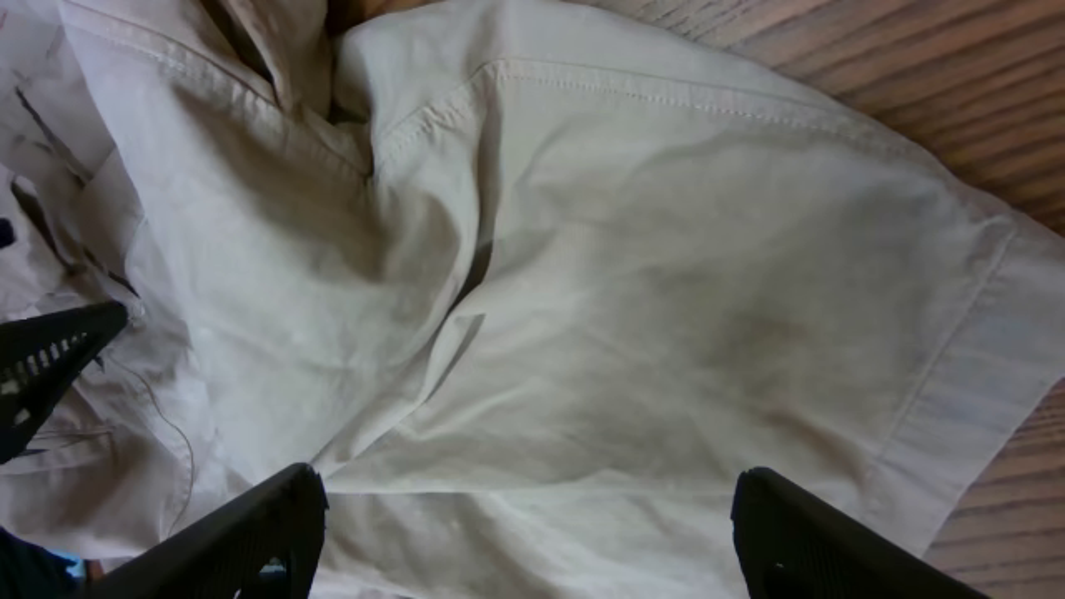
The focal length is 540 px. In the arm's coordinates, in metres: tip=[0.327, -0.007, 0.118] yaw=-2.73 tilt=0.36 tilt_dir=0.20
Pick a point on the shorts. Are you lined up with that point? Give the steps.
Shorts: pixel (668, 333)
Where the gripper would land: (625, 314)
Offset right in the image: about 0.014 m
Offset up in the image: about -0.005 m
Image right, in the arm's axes = (cos(yaw), sin(yaw)) = (cos(-2.73), sin(-2.73)) = (-0.916, -0.400)
Image up, in the arm's axes = (-sin(yaw), cos(yaw)) = (0.400, -0.916)
Move = offset right * image right + offset up * image up = 0.014 * (-0.916, -0.400) + (-0.005) * (0.400, -0.916) = (-0.015, -0.001) m
New position = tip + move = (0.327, -0.007) + (-0.015, -0.001) = (0.312, -0.008) m
Distance to move = sqrt((-0.015)^2 + (-0.001)^2) = 0.015 m
Lined up (within 0.02 m)? 0.015 < 0.02, so yes
